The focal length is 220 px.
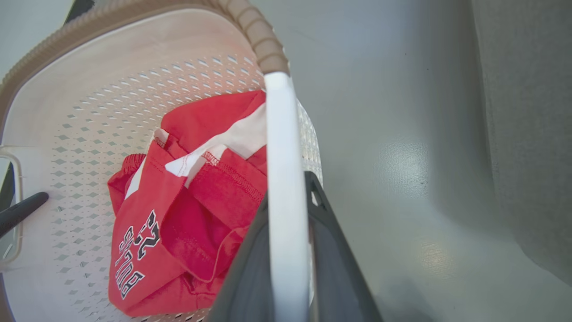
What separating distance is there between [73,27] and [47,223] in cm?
21.1

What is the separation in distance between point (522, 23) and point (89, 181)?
1.367 ft

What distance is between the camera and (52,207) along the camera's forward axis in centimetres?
21.6

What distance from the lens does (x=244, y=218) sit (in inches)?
6.37

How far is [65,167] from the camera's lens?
0.730 feet

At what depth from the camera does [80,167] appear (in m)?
0.233

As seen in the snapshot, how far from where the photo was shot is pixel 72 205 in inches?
9.08

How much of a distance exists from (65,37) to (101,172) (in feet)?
0.558

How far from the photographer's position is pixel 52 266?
0.206 metres

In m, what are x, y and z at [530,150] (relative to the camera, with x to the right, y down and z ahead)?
(0.164, -0.006, 0.140)

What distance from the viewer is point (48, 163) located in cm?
20.9

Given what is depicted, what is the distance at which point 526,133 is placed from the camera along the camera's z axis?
5.58 inches

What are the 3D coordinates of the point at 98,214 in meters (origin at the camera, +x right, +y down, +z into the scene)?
(-0.220, 0.064, 0.244)

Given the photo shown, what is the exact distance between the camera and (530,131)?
0.139 meters

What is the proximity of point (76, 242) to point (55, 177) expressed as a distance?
74 mm

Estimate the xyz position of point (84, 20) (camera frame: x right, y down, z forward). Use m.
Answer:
(-0.116, -0.079, 0.116)
